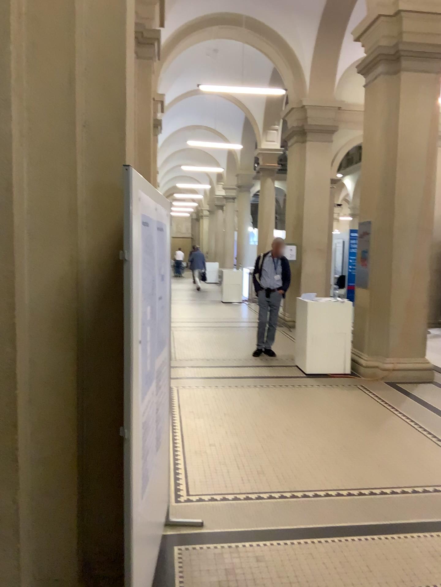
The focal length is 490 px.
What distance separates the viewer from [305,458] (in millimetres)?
3877

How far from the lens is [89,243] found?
2.01m

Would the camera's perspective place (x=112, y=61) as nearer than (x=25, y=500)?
No

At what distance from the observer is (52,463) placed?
1.93 m

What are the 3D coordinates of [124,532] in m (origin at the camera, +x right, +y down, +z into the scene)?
(-0.35, 0.87, 1.77)

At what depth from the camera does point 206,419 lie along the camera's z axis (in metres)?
4.68

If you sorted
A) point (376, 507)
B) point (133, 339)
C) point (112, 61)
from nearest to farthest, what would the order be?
point (133, 339) → point (112, 61) → point (376, 507)

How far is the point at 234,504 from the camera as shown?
125 inches

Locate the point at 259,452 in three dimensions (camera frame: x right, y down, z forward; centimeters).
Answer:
(31, 131, 399)

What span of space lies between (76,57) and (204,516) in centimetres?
262

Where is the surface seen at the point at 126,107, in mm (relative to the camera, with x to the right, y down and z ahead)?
(-411, -796, 2111)

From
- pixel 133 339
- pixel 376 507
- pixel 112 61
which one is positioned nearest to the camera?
pixel 133 339

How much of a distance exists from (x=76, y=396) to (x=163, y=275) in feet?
2.33

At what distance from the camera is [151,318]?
2.23m

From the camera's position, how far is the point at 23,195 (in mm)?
1786

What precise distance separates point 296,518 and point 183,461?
3.53 ft

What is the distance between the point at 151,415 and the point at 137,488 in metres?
0.48

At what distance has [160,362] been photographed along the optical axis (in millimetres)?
2445

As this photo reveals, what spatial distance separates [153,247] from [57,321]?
1.75ft

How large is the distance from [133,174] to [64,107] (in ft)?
1.14

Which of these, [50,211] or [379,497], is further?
[379,497]

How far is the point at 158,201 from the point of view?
2162mm
